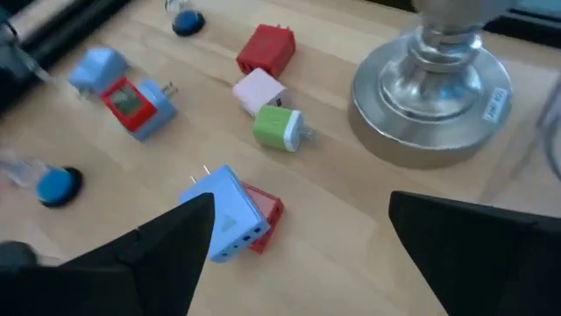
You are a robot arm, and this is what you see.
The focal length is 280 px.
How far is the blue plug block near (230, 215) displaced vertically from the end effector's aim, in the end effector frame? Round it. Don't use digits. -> Down by two inches.
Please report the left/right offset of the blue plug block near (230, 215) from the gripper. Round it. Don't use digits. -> Left by two inches.
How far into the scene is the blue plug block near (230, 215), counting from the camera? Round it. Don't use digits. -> Eight inches.
